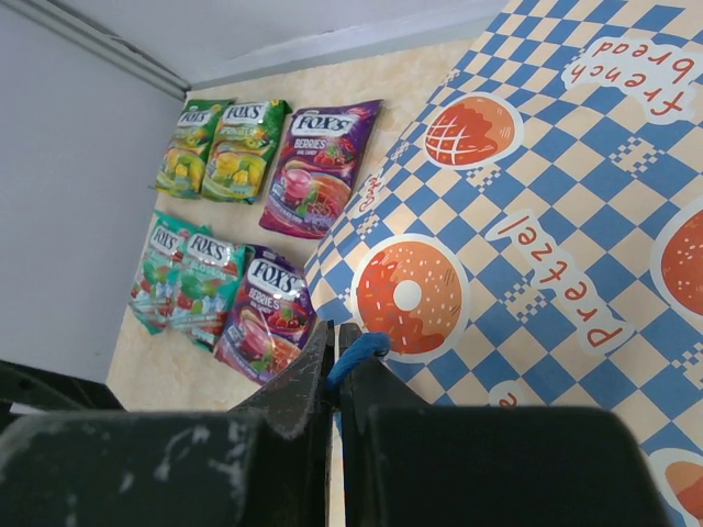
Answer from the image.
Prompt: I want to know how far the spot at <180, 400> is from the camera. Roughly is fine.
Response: about 59 cm

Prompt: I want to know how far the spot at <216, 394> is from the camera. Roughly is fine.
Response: about 55 cm

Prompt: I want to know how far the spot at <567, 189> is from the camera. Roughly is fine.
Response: about 16 cm

